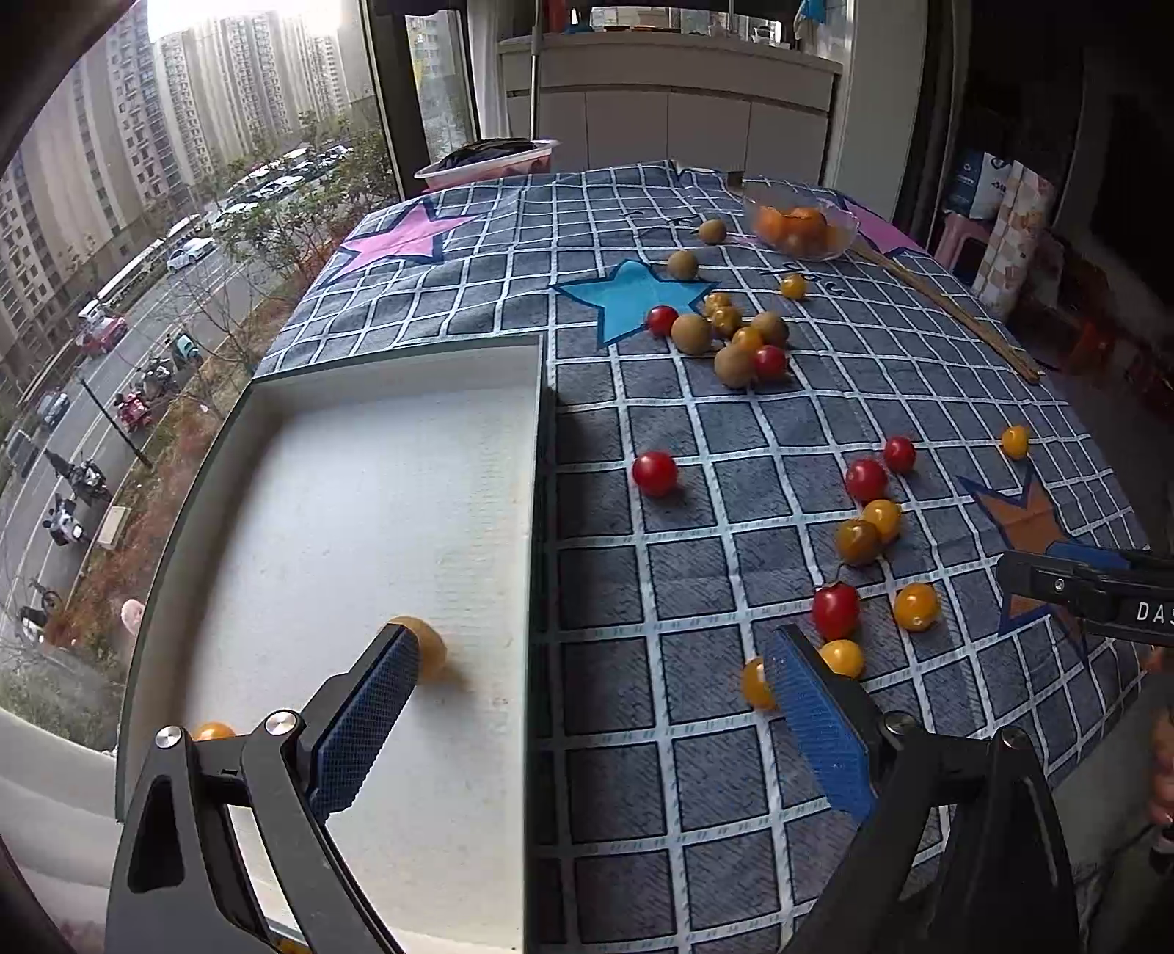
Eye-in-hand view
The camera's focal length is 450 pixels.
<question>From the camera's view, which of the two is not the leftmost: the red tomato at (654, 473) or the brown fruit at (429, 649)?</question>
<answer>the red tomato</answer>
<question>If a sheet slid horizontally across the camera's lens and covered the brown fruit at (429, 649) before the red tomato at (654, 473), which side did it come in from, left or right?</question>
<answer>left</answer>
